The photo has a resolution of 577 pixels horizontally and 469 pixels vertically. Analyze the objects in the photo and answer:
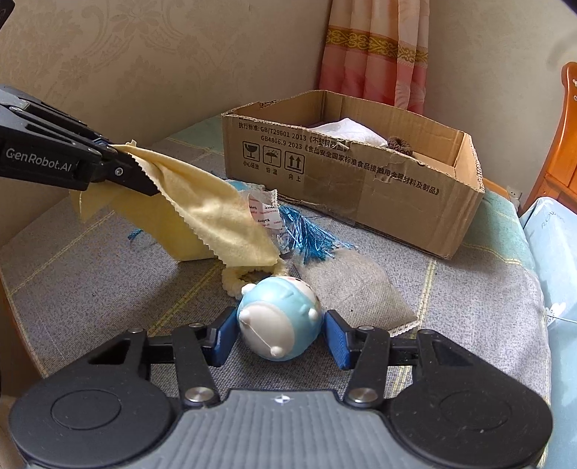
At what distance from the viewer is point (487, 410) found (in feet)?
0.128

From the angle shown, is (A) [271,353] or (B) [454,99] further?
(B) [454,99]

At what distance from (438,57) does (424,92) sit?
0.865ft

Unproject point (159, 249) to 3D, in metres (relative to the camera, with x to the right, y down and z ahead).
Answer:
(-0.108, 0.011, 0.216)

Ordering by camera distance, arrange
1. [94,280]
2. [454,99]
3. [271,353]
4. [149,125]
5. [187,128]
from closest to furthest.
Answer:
[271,353] → [94,280] → [149,125] → [187,128] → [454,99]

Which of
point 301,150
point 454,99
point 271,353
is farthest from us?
point 454,99

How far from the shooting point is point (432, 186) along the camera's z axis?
192 millimetres

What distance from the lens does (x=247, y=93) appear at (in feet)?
1.840

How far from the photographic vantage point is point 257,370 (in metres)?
0.146

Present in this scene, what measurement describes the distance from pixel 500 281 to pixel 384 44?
2.468 feet

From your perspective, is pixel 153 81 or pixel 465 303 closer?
pixel 465 303

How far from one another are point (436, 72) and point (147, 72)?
3.551 ft

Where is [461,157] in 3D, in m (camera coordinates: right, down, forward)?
(0.247, -0.113, 0.330)

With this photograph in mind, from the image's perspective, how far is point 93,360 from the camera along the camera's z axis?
6.0 cm

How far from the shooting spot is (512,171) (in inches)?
35.78

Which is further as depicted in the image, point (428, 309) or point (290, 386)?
point (428, 309)

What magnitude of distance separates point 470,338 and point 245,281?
0.569 ft

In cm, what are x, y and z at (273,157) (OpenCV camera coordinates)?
(-1.4, -7.2, 25.4)

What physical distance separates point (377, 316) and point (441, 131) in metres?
0.340

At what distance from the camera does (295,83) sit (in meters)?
0.710

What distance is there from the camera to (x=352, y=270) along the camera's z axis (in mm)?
189

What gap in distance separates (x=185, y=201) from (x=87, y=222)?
0.176 metres

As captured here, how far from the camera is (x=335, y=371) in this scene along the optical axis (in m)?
0.150
